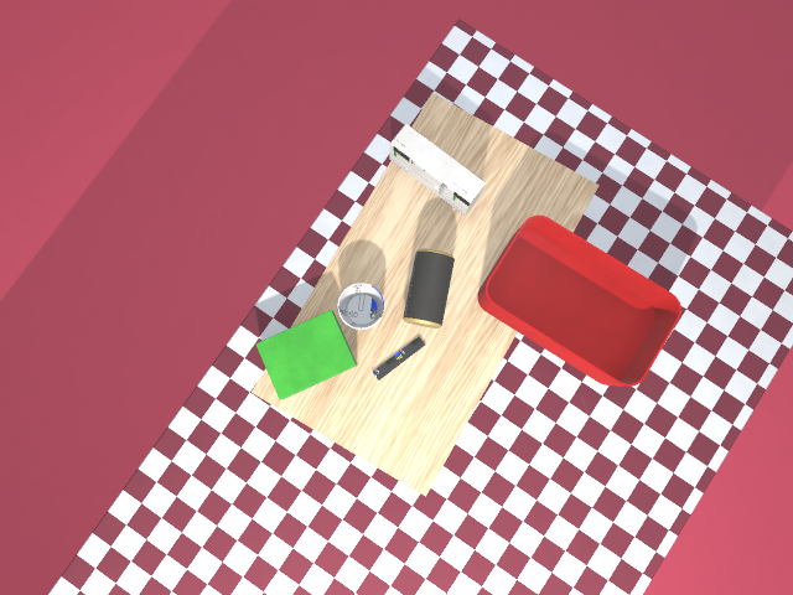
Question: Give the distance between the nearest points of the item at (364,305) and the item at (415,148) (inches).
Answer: 7.9 in

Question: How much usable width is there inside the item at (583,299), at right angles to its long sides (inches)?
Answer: 6.3 in

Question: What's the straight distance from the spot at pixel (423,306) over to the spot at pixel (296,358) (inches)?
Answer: 8.7 in

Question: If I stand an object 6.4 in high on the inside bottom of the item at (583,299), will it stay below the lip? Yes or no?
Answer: no

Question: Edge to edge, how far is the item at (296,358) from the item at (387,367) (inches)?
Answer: 1.0 in

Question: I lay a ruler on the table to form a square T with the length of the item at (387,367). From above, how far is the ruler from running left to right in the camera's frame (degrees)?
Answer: 51°

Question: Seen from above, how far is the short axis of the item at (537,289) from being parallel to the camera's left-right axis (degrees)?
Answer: 60°

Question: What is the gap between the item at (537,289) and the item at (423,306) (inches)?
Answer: 2.0 in

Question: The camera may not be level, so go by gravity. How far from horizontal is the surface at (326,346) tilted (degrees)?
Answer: 0°

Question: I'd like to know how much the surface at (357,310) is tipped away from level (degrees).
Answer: 0°

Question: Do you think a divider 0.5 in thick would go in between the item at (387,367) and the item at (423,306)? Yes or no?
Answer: yes

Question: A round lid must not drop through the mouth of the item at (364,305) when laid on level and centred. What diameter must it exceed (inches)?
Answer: 2.8 in

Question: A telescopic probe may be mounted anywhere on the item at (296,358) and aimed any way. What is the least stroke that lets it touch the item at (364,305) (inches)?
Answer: 0.3 in

